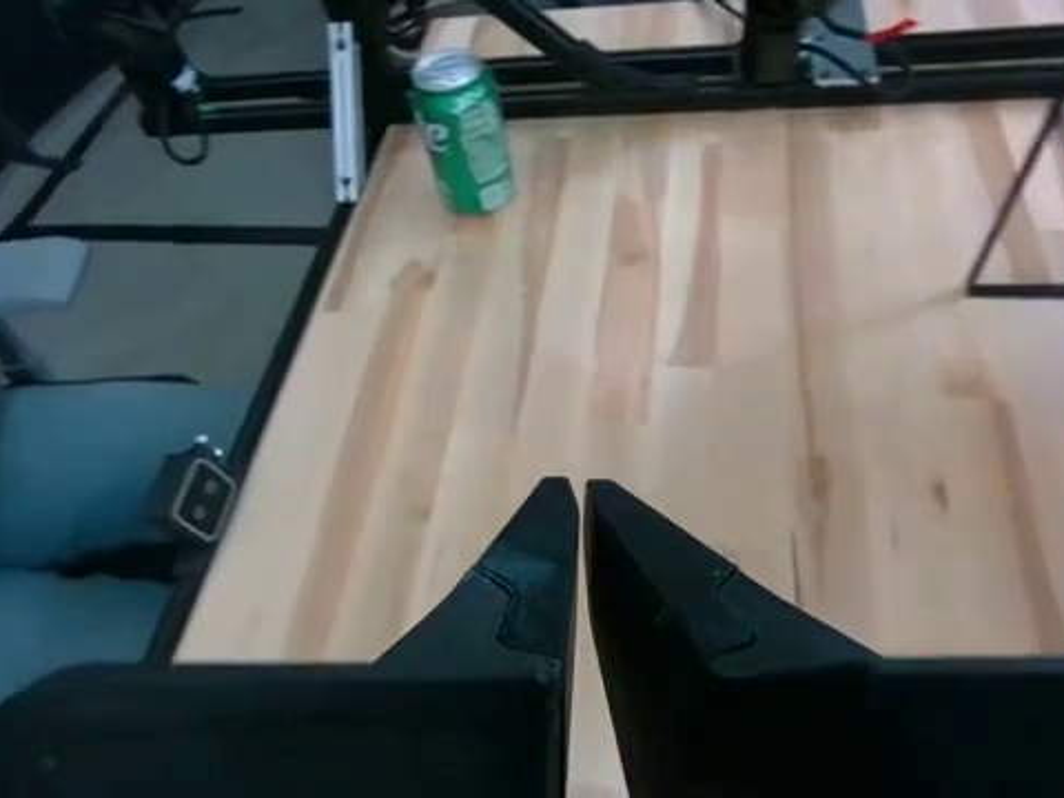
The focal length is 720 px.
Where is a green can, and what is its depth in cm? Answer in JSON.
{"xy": [455, 103], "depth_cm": 52.0}
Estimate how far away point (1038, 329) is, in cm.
46.4
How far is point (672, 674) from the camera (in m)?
0.065
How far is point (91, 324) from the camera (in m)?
1.851
